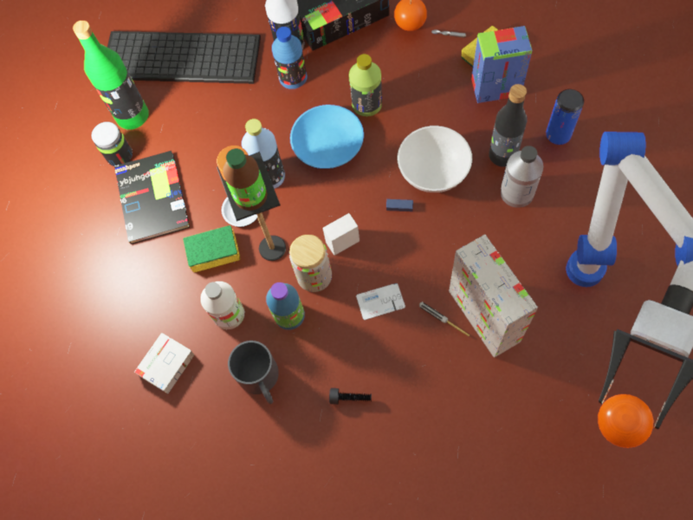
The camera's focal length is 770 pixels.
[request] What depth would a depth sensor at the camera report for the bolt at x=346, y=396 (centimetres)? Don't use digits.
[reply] One hundred forty-four centimetres
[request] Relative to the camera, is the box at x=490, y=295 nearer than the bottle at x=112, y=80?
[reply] Yes
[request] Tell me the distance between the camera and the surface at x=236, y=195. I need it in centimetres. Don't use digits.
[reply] One hundred twenty-seven centimetres
